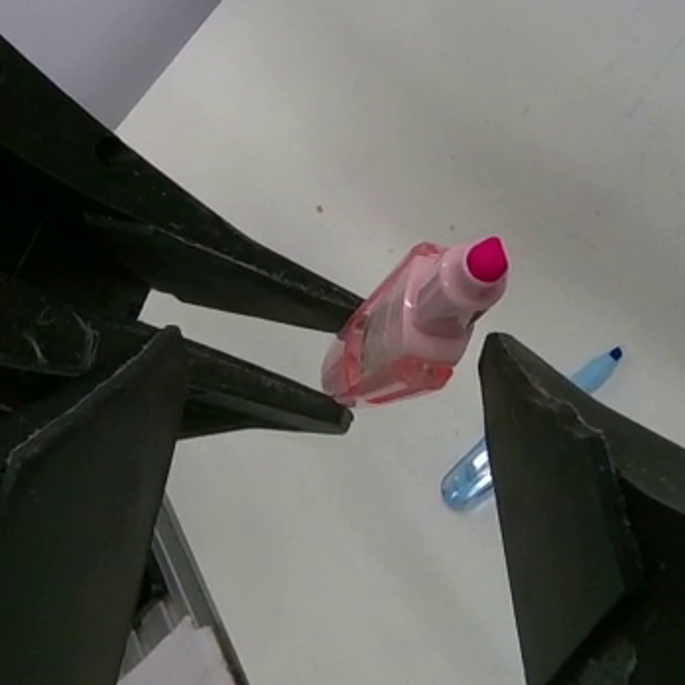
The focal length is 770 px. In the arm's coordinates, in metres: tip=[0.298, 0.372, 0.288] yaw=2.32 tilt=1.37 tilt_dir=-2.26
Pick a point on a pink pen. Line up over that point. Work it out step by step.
Pink pen: pixel (400, 343)
Where the gripper would land: (665, 511)
Offset right in the image ≈ 0.020 m (measured parallel to the ground, though from here the point appears left of the landing spot)
Offset up in the image ≈ -0.005 m (measured parallel to the ground, though from here the point appears above the landing spot)
Image right, in the arm's axes = (cos(yaw), sin(yaw)) = (cos(2.32), sin(2.32)) = (-0.681, 0.732)
Image up, in the arm's axes = (-sin(yaw), cos(yaw)) = (-0.732, -0.681)
Move = offset right * image right + offset up * image up = 0.020 * (-0.681, 0.732) + (-0.005) * (-0.732, -0.681) = (-0.010, 0.018) m
Target = tip + move = (0.298, 0.372) + (-0.010, 0.018) = (0.288, 0.390) m
Length of the move = sqrt((-0.010)^2 + 0.018^2) = 0.021 m
Already lined up (within 0.02 m)? 0.021 >= 0.02, so no
